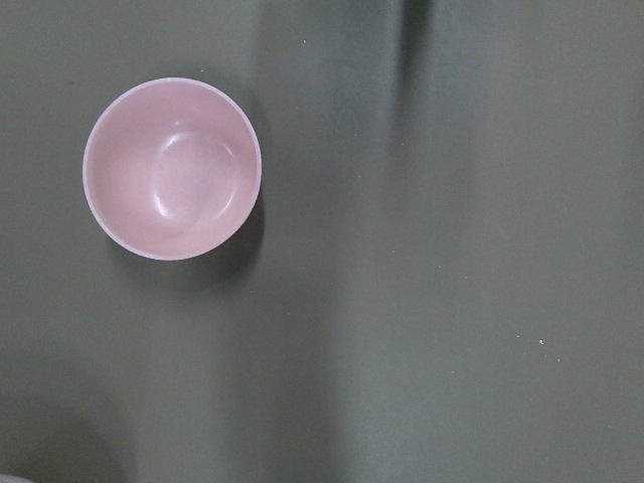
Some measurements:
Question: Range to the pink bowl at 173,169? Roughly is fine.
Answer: It's roughly 394 millimeters from the lens.

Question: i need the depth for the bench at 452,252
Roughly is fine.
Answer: 378 millimeters, roughly.

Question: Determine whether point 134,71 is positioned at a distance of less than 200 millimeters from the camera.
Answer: no

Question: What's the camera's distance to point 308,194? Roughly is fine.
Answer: Close to 389 millimeters.

